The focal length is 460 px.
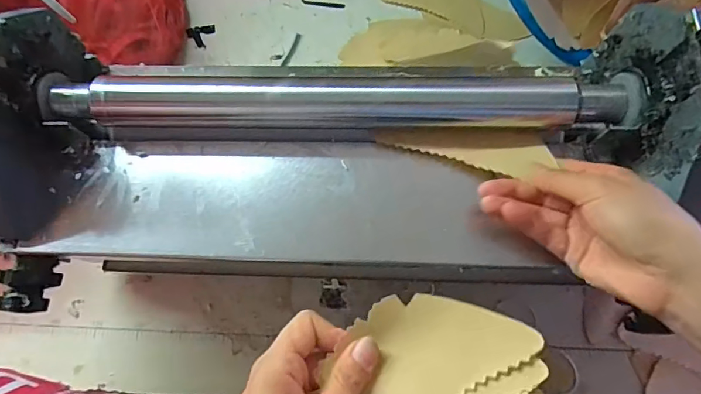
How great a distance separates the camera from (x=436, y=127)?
38.8 cm

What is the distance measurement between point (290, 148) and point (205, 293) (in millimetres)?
249

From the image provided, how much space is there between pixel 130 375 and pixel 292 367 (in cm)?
34.6

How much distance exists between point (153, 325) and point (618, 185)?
0.49 m

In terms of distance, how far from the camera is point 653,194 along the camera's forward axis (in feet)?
0.92

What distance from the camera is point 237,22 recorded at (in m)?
0.63

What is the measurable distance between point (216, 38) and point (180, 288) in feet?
1.11

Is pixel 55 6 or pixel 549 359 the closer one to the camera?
pixel 55 6

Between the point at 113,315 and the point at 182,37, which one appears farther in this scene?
the point at 182,37

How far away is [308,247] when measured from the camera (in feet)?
1.20

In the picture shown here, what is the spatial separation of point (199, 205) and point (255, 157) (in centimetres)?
5.9

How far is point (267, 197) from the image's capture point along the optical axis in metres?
0.37

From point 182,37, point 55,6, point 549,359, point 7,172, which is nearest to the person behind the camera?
point 7,172

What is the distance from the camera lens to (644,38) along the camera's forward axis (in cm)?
35.7

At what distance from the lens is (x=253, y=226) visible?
1.198 feet

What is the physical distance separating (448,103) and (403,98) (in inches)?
1.46

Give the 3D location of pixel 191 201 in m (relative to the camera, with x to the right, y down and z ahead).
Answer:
(-0.131, 0.003, 0.373)

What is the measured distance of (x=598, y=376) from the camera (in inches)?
20.54

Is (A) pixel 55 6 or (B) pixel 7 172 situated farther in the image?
(A) pixel 55 6

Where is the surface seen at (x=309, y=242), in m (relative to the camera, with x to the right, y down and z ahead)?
(-0.033, 0.035, 0.366)

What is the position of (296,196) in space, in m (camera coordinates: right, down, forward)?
(-0.045, -0.001, 0.372)

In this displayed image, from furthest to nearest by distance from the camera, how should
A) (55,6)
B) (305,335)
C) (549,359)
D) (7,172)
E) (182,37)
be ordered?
(182,37) → (549,359) → (55,6) → (7,172) → (305,335)

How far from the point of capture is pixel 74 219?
0.37 metres
